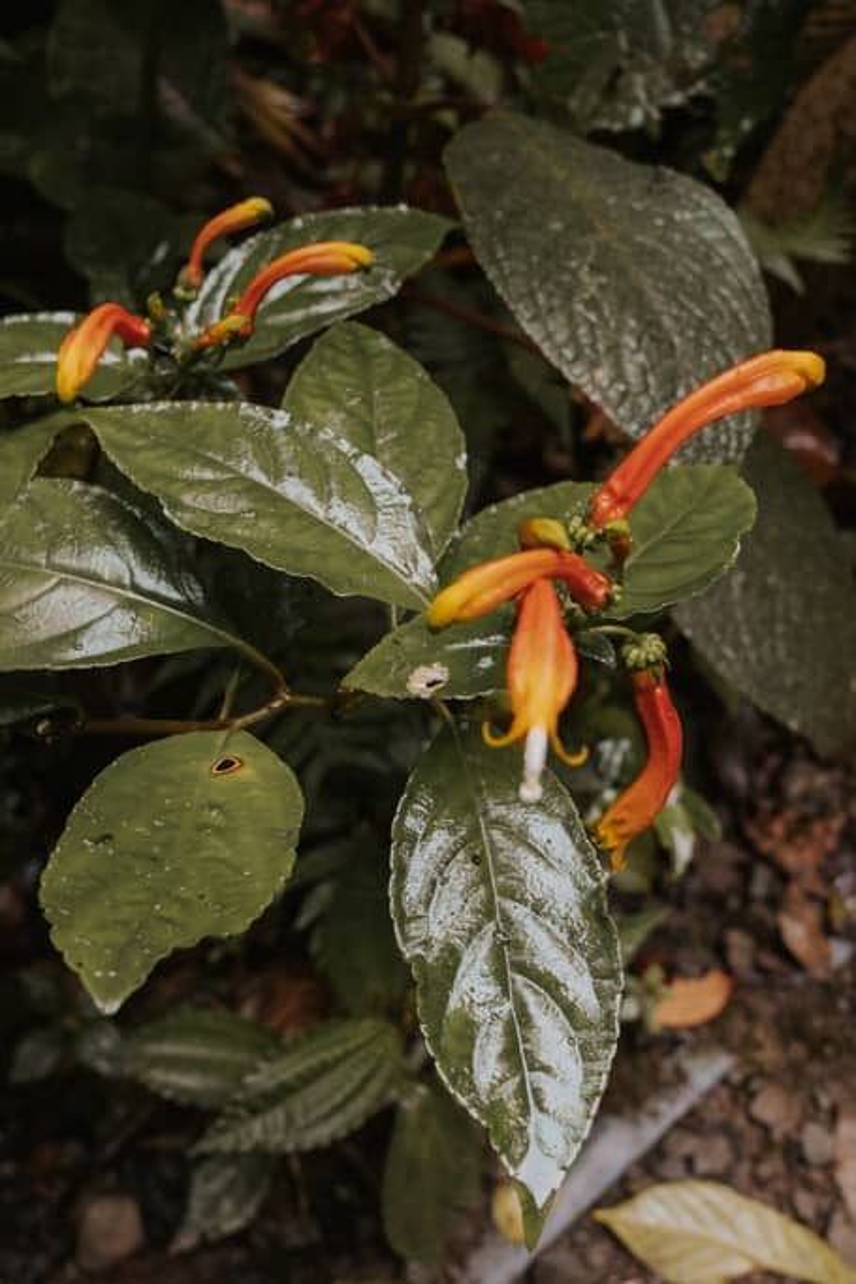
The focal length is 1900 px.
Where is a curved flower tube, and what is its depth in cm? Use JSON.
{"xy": [700, 412], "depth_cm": 34.2}
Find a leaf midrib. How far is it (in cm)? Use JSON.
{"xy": [285, 499], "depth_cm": 35.0}
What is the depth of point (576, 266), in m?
0.465
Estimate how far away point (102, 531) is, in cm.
36.2
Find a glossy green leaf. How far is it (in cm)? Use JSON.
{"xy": [508, 952], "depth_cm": 32.9}
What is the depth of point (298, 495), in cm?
35.1
